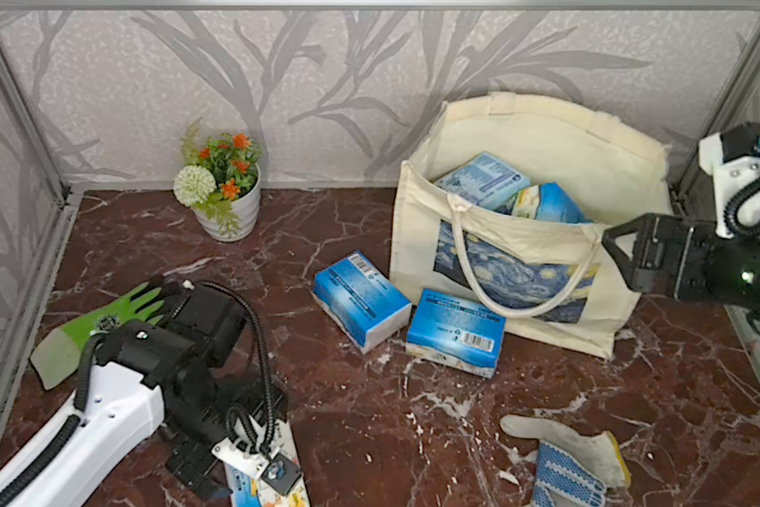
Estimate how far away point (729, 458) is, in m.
0.90
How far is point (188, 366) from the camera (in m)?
0.56
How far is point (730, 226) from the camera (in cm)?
51.2
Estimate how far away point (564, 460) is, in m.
0.88
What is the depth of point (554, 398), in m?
0.97
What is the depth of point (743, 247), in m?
0.51
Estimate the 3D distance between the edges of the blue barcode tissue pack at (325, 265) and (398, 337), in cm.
15.5
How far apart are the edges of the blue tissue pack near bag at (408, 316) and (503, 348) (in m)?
0.14
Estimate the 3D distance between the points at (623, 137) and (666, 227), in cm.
42.9
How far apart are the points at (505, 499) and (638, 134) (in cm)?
52.6
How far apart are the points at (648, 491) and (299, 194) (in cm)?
73.4
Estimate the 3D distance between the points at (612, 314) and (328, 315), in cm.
42.0
